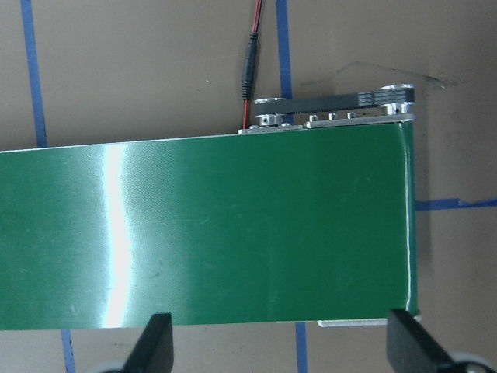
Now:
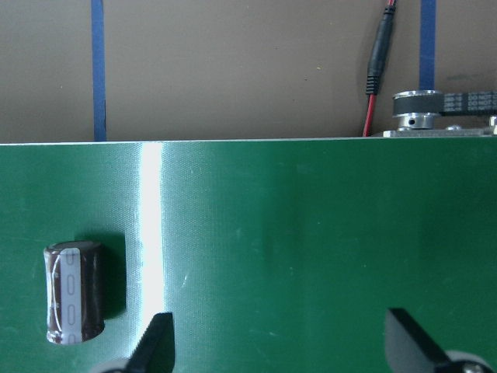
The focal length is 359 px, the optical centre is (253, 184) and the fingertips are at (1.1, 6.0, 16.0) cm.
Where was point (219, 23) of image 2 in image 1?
[128, 47]
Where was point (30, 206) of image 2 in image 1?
out of view
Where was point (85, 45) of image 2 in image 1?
[22, 69]
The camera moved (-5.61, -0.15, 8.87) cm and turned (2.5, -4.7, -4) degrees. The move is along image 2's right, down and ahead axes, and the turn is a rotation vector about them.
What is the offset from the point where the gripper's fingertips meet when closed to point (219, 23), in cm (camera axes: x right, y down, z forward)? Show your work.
Match in image 1: (128, 47)
Lens distortion: small
Without the rotation = (128, 47) rotated by (-2.5, 4.7, 4) degrees = (171, 61)
Disparity in x = 171 - 219 = -48 px
Pixels from centre = 171 - 253 = -82 px
Depth = (focal length * move right - pixels from centre * move ahead) / disparity = (359 * (-5.61) - (-82) * 8.87) / (-48) = (-2013.99 - (-727.34)) / (-48) = -1286.65 / (-48) = 26.8 cm
Right of the camera = (x - centre x) * depth / focal length = (219 - 253) * 26.8 / 359 = -2.5 cm
Down from the camera = (y - centre y) * depth / focal length = (23 - 184) * 26.8 / 359 = -12.0 cm
Offset = (right, down, depth) - fingertips = (-2.5, -12.0, 26.8) - (1.1, 6.0, 16.0) = (-3.6, -18.0, 10.8) cm
If I closed now, would that point be between the fingertips? no
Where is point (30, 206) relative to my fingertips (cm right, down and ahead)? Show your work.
Match in image 1: out of view, so can't triangulate
Depth by eye ~ 22.3 cm
Right of the camera = (x - centre x) * depth / focal length = (30 - 253) * 22.3 / 359 = -13.9 cm
Down from the camera = (y - centre y) * depth / focal length = (206 - 184) * 22.3 / 359 = 1.4 cm
Offset = (right, down, depth) - fingertips = (-13.9, 1.4, 22.3) - (1.1, 6.0, 16.0) = (-15.0, -4.6, 6.3) cm
If I closed now, would that point be between the fingertips? no
